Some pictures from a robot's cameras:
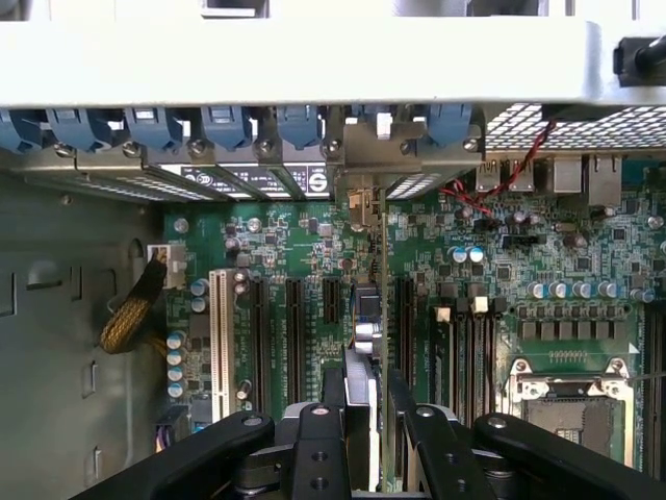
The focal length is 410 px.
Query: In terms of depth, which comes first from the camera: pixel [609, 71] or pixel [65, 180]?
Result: Pixel [609, 71]
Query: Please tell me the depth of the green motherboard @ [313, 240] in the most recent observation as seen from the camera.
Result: 9.2 inches
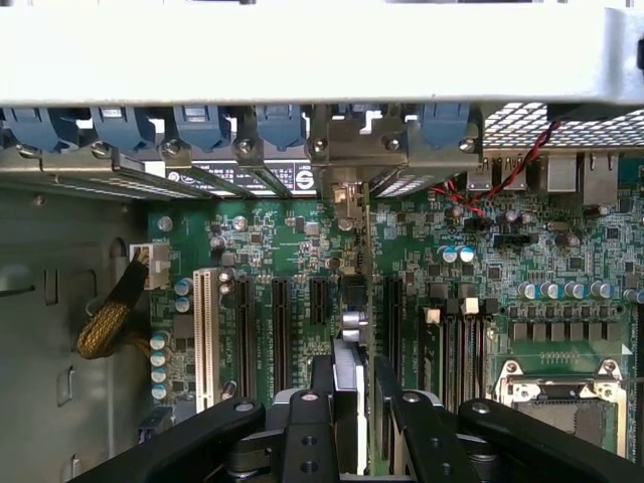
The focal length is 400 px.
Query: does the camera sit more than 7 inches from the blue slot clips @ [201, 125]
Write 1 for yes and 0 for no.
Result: 0
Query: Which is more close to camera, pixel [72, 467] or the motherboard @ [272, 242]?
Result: Pixel [72, 467]
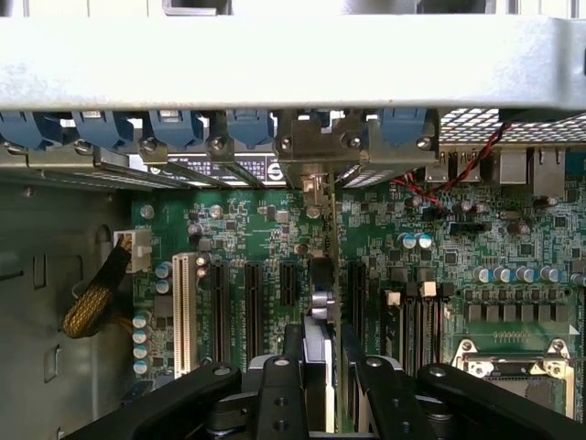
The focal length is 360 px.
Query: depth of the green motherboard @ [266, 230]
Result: 8.6 inches
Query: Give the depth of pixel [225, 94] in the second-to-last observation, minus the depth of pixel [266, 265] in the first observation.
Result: -6.5 inches
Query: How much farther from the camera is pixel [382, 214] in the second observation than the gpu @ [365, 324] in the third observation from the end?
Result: 2.9 inches
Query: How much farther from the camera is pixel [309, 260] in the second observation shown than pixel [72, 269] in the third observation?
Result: 1.8 inches
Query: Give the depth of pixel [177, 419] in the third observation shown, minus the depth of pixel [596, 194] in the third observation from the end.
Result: -4.6 inches
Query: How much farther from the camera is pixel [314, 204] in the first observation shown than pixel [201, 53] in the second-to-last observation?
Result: 6.5 inches
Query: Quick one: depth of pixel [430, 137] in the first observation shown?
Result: 4.6 inches
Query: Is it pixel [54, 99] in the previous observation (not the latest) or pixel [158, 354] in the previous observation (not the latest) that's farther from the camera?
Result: Pixel [158, 354] in the previous observation (not the latest)
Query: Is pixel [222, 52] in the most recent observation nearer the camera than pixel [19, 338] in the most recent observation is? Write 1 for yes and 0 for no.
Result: 1
